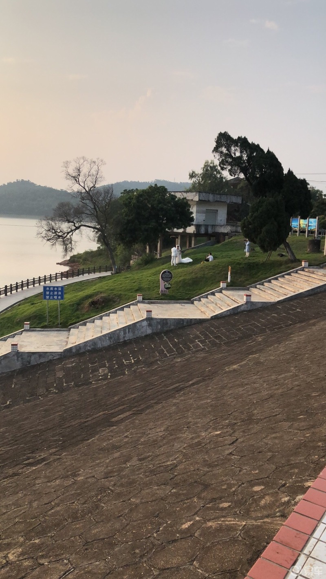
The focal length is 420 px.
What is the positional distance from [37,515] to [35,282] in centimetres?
3338

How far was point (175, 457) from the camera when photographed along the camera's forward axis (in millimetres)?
4984

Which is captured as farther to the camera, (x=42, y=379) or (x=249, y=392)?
(x=42, y=379)

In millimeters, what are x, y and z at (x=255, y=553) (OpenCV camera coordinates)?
(688, 1960, 3131)

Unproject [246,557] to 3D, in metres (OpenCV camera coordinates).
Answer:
(0.62, 1.98, 3.11)

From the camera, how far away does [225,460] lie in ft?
15.0

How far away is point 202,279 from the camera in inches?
805

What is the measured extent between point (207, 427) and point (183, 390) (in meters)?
2.51

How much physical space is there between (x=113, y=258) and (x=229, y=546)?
3404cm

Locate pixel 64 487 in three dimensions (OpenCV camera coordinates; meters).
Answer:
(-1.14, 2.29, 4.89)

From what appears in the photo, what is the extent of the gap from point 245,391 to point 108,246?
30818 mm

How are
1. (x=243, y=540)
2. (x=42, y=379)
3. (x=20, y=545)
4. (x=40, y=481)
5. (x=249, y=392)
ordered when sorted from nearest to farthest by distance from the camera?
(x=243, y=540), (x=20, y=545), (x=40, y=481), (x=249, y=392), (x=42, y=379)

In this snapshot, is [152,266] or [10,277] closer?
[152,266]

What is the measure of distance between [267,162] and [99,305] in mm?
12577

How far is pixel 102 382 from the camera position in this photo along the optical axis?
11180 mm

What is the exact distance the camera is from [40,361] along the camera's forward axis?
548 inches

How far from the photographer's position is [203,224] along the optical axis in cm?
4003

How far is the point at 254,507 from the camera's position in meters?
3.66

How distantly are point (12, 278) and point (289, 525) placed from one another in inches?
1759

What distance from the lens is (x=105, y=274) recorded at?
3838cm

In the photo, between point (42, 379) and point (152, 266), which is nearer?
point (42, 379)

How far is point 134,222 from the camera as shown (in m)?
33.9

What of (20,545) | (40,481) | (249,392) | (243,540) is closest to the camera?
(243,540)
